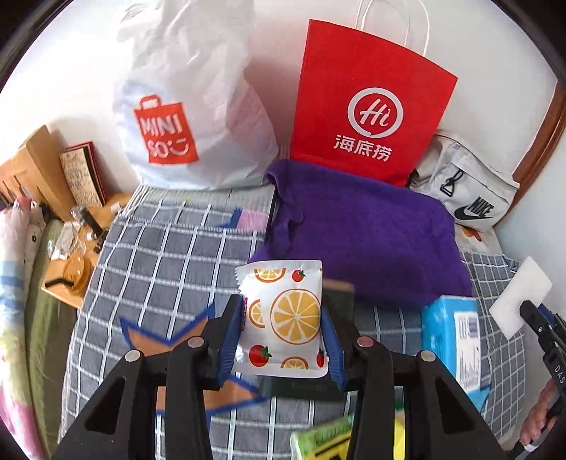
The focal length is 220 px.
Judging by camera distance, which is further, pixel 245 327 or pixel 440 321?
pixel 440 321

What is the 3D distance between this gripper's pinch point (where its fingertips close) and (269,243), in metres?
0.14

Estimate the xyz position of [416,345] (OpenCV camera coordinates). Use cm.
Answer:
(19.2, 14.0, 23.8)

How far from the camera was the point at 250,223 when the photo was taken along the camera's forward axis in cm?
31.3

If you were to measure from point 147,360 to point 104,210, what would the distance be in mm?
681

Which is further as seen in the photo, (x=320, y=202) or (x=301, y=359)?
(x=320, y=202)

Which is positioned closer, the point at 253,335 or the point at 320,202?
the point at 253,335

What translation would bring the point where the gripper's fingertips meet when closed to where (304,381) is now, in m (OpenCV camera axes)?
(0.021, 0.080, 0.029)

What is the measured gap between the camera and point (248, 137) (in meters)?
0.26

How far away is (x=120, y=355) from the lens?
0.19m

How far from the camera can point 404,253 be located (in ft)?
1.02

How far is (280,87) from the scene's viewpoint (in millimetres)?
316

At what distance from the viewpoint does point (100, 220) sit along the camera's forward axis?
19.19 inches

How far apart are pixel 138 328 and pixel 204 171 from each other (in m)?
0.23

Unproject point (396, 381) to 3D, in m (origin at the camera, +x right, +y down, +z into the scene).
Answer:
(0.043, 0.050, 0.060)

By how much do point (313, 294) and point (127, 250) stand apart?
0.28m

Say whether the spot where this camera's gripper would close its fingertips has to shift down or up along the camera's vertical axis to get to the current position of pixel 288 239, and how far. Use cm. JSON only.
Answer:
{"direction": "up", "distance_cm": 4.3}

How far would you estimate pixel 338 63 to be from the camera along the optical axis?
0.20 meters

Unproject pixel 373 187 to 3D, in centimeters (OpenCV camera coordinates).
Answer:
(16.6, -10.4, 34.8)

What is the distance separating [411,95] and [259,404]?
0.44 m

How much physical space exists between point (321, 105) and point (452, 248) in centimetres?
32.6

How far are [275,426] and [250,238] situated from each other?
9.53 inches

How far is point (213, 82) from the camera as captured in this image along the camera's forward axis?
17.0cm

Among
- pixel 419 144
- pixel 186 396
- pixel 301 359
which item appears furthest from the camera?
pixel 419 144

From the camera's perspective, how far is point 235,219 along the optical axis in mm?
313

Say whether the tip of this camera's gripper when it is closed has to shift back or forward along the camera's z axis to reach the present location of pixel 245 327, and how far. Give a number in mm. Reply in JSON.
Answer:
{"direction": "back", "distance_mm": 23}

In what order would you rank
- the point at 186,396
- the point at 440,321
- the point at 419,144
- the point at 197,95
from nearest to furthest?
the point at 186,396 < the point at 197,95 < the point at 440,321 < the point at 419,144
